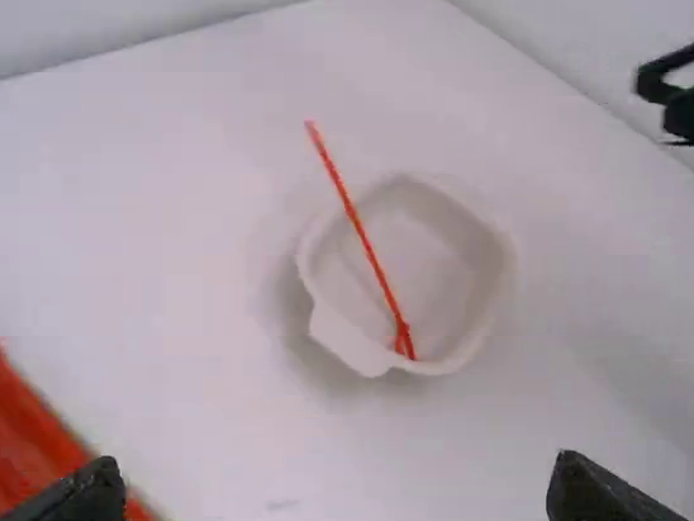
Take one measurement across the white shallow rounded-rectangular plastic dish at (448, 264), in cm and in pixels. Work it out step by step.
Physical span ≈ 15.0 cm
Opposite edges: (322, 217), (481, 344)
Span in the image = √((481 - 322)² + (344 - 217)²) = 203 px
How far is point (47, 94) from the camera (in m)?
0.400
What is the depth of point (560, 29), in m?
0.772
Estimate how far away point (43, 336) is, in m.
0.289
